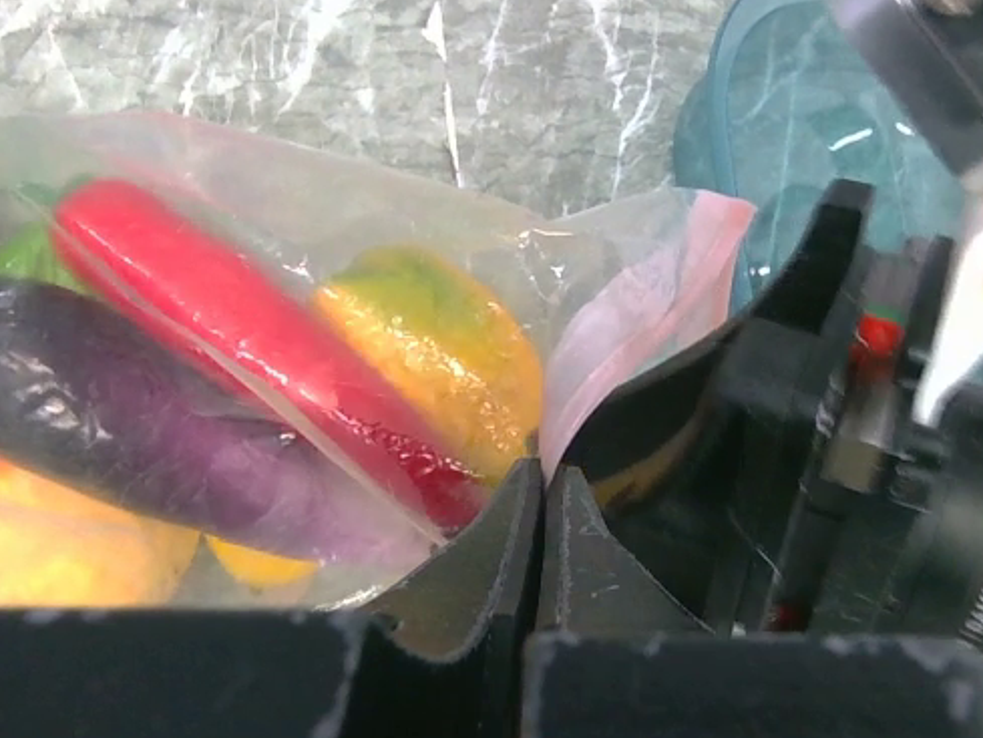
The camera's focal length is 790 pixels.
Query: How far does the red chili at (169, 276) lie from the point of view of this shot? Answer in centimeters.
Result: ~20.6 cm
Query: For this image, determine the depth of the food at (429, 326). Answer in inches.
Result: ~9.2 in
